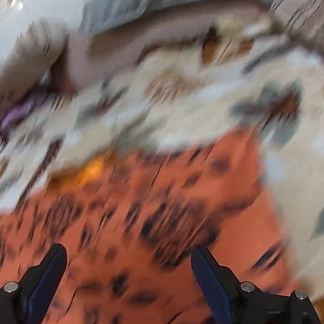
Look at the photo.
distance from camera to the surface at (232, 76) (cm)	35.5
nearest to cam (the surface at (27, 167)|the surface at (201, 237))	surface at (201, 237)
shallower of the surface at (241, 143) and the surface at (245, 257)	surface at (245, 257)
the surface at (284, 235) z distance from camera (cm)	14.2
depth at the surface at (27, 32) (cm)	38.1
point-to-point distance the surface at (27, 32)–the surface at (241, 143) (cm)	58.4
spatial distance the surface at (232, 76) to the surface at (245, 257) (cm)	32.9
